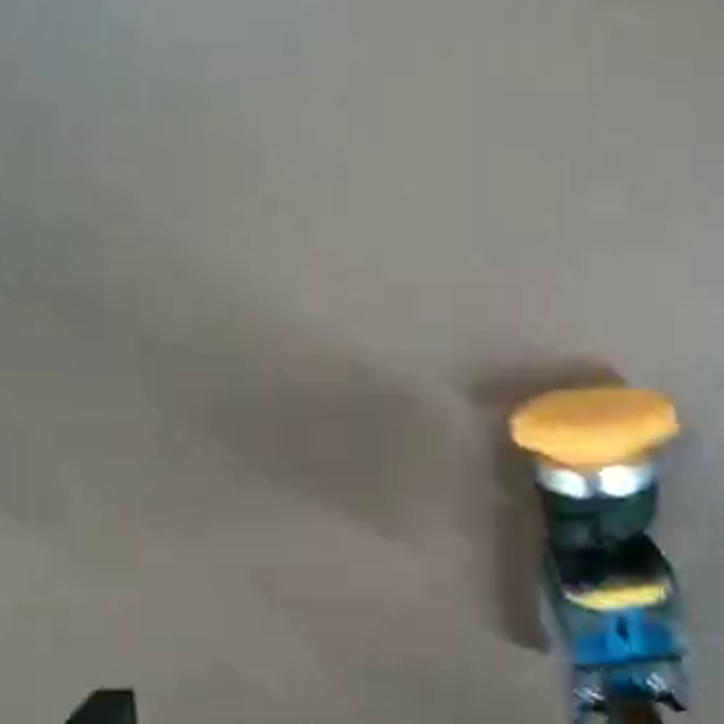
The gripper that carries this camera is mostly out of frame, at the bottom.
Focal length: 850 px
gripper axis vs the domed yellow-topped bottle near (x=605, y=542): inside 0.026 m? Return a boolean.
false
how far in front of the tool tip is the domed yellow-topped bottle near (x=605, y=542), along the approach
about 54 mm
